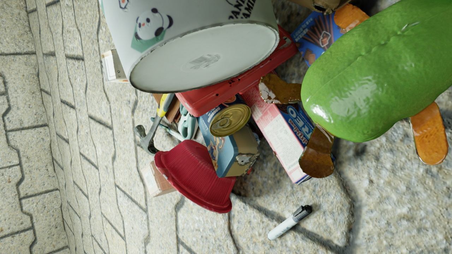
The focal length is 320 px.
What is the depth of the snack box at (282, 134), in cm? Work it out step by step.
Edges: (255, 85), (310, 177)
Physical size parallel to the image plane ≈ 17.6 cm
Apparent size = √((310 - 255)² + (177 - 85)²) = 107 px
Distance = focal length × physical size / apparent size = 320 × 17.6 / 107 = 52.6 cm
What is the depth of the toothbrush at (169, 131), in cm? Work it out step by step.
Edges: (150, 117), (184, 140)
Physical size parallel to the image plane ≈ 10.9 cm
Apparent size = √((184 - 150)² + (140 - 117)²) = 41 px
Distance = focal length × physical size / apparent size = 320 × 10.9 / 41 = 85.1 cm
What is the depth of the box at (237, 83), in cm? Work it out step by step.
Edges: (186, 108), (292, 39)
Physical size parallel to the image plane ≈ 20.4 cm
Apparent size = √((292 - 186)² + (108 - 39)²) = 126 px
Distance = focal length × physical size / apparent size = 320 × 20.4 / 126 = 51.8 cm
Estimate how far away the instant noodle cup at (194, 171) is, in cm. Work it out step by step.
Edges: (171, 149), (231, 209)
Physical size parallel to the image plane ≈ 17.4 cm
Apparent size = √((231 - 171)² + (209 - 149)²) = 85 px
Distance = focal length × physical size / apparent size = 320 × 17.4 / 85 = 65.5 cm
